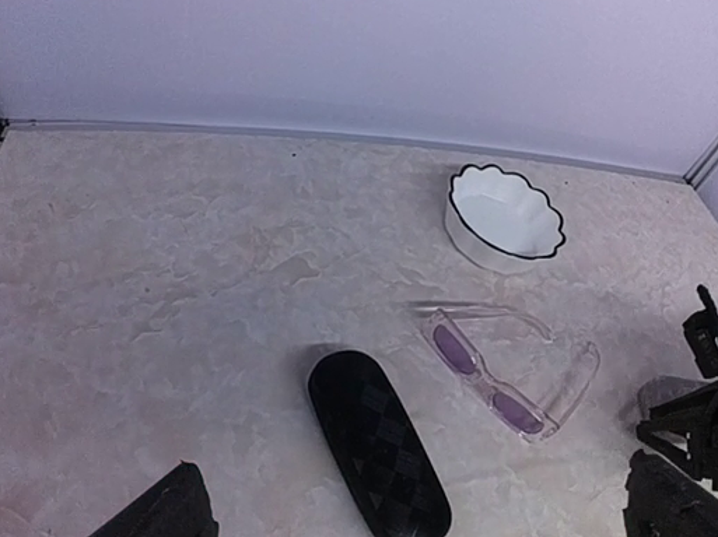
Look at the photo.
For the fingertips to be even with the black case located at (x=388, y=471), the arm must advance 15.1 centimeters.
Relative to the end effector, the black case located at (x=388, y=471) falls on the left.
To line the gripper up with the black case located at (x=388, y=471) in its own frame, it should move 1.7 centimeters left and 18.5 centimeters down.
